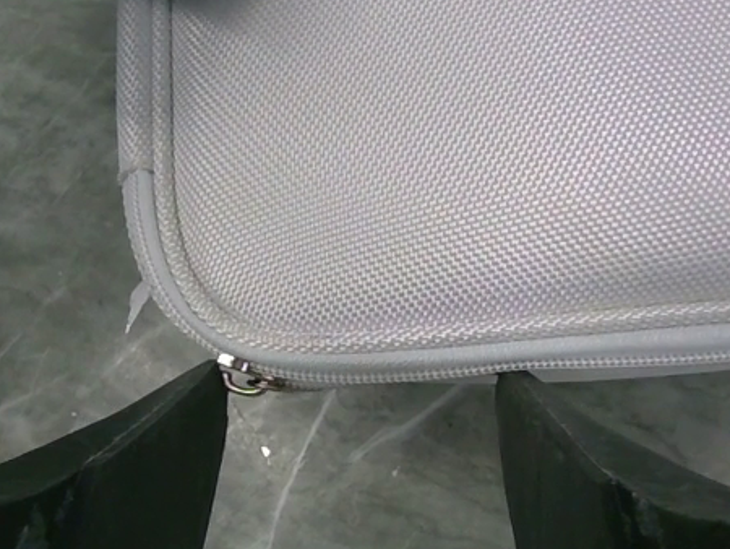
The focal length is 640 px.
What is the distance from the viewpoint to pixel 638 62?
0.439 feet

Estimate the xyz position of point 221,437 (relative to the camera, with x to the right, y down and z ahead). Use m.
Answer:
(-0.032, 0.037, 0.143)

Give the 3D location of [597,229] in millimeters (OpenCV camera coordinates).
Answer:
(47, -9, 127)

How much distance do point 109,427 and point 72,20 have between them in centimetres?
21.8

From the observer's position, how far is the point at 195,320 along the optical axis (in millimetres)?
141

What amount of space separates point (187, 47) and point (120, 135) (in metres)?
0.03

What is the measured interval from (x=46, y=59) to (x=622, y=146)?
0.23 meters

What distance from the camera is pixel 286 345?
0.445 feet

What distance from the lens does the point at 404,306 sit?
0.431 ft

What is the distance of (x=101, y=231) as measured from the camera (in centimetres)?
24.6

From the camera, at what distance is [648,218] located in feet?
0.41

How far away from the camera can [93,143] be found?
0.25 metres

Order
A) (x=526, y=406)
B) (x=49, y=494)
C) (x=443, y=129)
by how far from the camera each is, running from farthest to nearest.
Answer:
(x=443, y=129) > (x=526, y=406) > (x=49, y=494)

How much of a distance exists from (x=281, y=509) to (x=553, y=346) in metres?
0.13

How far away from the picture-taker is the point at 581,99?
0.13 m

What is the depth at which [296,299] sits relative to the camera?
0.447ft

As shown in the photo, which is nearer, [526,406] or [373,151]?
[526,406]

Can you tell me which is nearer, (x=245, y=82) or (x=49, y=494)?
(x=49, y=494)

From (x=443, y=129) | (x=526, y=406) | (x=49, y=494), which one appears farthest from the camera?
(x=443, y=129)

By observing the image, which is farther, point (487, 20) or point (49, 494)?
point (487, 20)

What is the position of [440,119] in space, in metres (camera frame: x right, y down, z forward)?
(0.016, -0.033, 0.137)

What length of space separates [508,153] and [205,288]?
72 mm
